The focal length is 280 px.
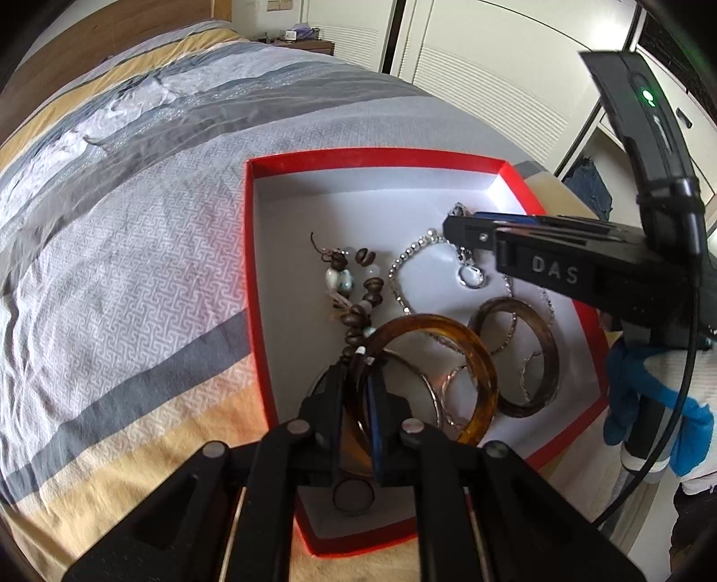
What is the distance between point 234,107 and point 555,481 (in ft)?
1.554

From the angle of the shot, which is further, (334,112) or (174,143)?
(334,112)

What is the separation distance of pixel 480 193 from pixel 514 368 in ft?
0.495

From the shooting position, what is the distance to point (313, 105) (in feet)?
0.868

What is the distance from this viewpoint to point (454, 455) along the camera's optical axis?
65 mm

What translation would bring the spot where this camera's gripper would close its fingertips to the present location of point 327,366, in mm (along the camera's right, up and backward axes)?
(-13, 3, -1)

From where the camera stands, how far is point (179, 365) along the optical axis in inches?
4.75

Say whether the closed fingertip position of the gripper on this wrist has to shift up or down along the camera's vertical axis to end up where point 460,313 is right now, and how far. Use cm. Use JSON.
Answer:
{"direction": "up", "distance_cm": 2.7}

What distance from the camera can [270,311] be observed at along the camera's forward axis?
0.139 metres

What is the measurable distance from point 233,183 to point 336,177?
8.0cm

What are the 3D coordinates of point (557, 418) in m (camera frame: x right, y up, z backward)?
(0.134, -0.078, -0.134)

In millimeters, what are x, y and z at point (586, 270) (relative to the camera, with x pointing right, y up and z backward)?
(74, 10, -64)

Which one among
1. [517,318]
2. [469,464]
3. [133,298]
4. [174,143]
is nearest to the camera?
[469,464]

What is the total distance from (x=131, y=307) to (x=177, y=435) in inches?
3.24

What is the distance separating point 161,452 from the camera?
97 mm

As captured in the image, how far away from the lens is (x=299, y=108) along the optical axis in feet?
0.844

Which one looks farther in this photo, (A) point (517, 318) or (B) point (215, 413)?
(A) point (517, 318)

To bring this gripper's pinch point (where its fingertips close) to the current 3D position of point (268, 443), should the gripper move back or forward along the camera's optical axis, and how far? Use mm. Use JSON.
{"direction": "back", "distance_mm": 62}

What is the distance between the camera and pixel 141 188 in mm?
171

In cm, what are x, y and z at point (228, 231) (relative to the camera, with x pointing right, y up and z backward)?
(-8.2, 4.5, -16.1)

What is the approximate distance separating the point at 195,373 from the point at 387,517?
120 mm

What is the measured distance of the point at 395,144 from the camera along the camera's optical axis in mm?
232

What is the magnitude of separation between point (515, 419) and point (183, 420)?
0.600 ft

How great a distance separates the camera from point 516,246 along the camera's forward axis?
8.8cm

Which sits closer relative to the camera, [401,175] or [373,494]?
[373,494]

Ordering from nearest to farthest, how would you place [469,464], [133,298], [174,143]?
1. [469,464]
2. [133,298]
3. [174,143]

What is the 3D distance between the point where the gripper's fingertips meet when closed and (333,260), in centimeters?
6.2
